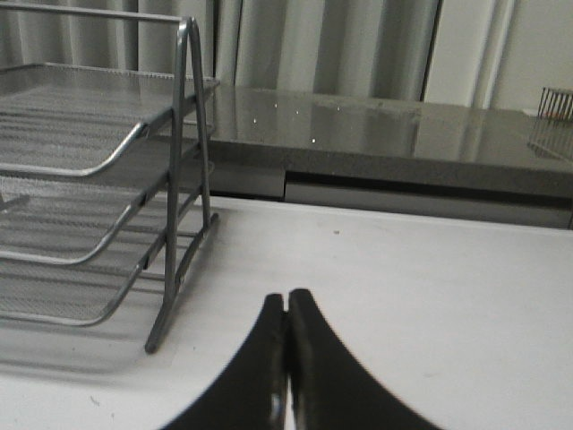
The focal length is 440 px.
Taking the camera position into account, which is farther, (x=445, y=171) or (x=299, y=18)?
(x=299, y=18)

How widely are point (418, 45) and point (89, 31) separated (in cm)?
88.0

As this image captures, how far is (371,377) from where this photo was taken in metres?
0.073

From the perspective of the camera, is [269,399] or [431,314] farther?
[431,314]

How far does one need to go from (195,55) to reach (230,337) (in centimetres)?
26.8

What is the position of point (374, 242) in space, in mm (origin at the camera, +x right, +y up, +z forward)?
(125, -52, 608)

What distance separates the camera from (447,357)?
1.327ft

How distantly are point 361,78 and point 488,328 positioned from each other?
888mm

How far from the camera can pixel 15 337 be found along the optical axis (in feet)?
1.263

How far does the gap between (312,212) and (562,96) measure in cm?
82.1

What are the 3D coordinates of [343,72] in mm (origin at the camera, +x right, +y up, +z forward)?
(166, 368, 1229)

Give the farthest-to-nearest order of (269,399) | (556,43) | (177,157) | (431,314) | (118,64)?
(118,64)
(556,43)
(431,314)
(177,157)
(269,399)

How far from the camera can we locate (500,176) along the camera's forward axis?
2.174 ft

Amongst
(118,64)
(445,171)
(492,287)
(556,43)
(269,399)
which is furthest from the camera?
(118,64)

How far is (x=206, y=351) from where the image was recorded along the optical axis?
38.9cm

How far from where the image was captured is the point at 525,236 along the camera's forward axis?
26.04 inches

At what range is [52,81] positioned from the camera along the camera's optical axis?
1.913 feet

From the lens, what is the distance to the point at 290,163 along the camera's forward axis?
68.2 cm

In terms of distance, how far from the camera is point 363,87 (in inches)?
47.49

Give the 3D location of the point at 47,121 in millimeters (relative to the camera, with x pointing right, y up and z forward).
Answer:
(-259, 91, 487)

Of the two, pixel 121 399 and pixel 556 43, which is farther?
pixel 556 43

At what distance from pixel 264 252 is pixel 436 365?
0.803ft

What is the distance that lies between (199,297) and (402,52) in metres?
0.959
